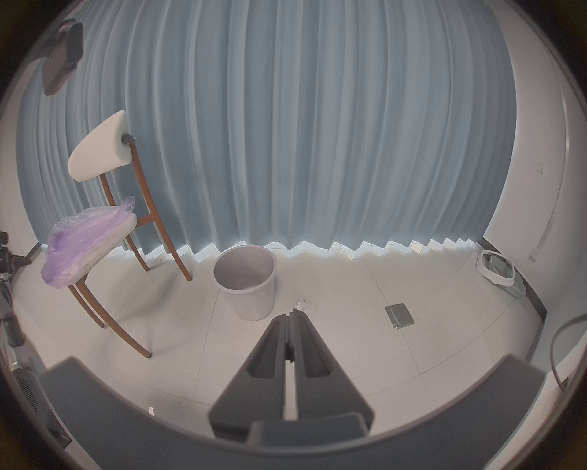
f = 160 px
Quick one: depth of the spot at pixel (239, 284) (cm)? Approximately 64.1 centimeters.
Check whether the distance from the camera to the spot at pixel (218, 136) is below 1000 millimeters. Yes.
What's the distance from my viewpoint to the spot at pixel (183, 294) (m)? Approximately 0.623 meters.
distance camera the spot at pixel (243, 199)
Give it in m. Approximately 0.712 meters.
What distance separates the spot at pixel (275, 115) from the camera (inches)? Approximately 21.2 inches.
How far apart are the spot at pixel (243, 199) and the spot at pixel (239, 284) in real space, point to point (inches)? Approximately 15.0 inches.
